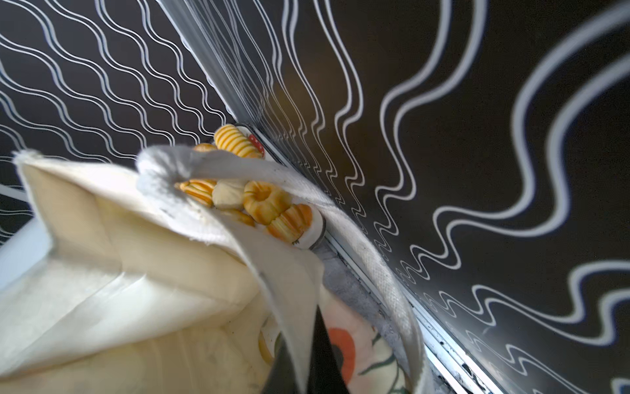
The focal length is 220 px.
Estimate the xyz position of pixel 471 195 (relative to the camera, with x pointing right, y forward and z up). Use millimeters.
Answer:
(68, 89, -2)

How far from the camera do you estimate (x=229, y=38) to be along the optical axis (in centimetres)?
26.2

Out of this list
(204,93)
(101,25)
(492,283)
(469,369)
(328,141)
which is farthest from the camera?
(204,93)

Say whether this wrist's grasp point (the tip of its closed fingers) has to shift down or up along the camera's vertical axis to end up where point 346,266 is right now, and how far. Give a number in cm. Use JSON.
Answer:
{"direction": "down", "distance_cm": 6.5}

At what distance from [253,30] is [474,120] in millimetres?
177

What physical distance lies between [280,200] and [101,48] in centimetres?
37.3

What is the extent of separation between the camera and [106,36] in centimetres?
35.4

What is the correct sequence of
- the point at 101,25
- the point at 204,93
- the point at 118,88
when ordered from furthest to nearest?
the point at 204,93, the point at 118,88, the point at 101,25

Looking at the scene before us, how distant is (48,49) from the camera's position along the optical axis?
32.7 cm

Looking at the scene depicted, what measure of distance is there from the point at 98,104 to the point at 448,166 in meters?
0.548

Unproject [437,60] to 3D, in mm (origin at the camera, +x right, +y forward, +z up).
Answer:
(40, 65, 36)

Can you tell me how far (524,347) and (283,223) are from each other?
0.983ft

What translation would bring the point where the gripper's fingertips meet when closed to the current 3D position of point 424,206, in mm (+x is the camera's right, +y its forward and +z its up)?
(70, 31, 42)

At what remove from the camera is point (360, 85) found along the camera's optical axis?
0.104 meters

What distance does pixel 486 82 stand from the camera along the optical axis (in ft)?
0.190

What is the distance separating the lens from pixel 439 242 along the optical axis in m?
0.139

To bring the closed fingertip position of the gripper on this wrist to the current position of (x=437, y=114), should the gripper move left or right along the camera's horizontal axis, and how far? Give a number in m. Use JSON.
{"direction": "right", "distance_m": 0.048}

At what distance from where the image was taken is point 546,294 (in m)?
0.089

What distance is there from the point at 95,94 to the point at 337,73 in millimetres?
484

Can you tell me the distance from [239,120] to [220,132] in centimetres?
10.2

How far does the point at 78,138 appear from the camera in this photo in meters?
0.414

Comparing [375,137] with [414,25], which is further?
[375,137]

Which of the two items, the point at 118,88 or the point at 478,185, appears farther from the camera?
the point at 118,88

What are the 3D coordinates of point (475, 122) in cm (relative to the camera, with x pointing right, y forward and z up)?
(5.3, 6.7, 2.0)

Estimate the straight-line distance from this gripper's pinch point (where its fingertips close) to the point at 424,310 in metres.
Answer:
0.320

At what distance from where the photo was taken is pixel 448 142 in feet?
0.266

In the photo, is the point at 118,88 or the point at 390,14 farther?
the point at 118,88
